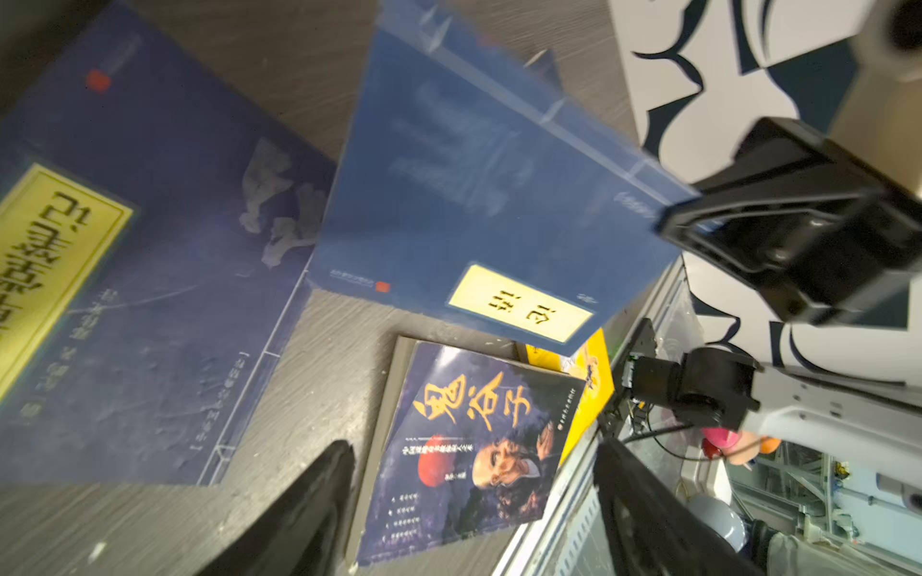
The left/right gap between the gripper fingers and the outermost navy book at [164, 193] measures six inches to the left.
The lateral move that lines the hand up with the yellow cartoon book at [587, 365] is six inches to the right.
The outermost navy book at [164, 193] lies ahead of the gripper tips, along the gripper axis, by four inches.
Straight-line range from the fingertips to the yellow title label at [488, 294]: four inches.
